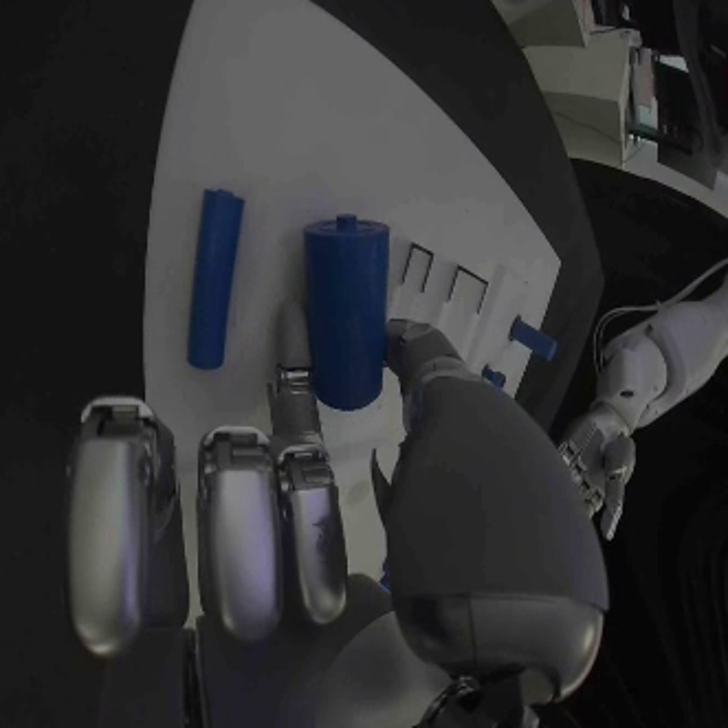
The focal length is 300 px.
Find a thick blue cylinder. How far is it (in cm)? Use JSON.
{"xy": [348, 304], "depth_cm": 10.9}
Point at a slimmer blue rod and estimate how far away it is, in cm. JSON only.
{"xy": [216, 276], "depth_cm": 9.2}
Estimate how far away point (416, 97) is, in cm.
12.2
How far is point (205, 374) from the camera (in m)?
0.121
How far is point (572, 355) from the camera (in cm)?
48.0
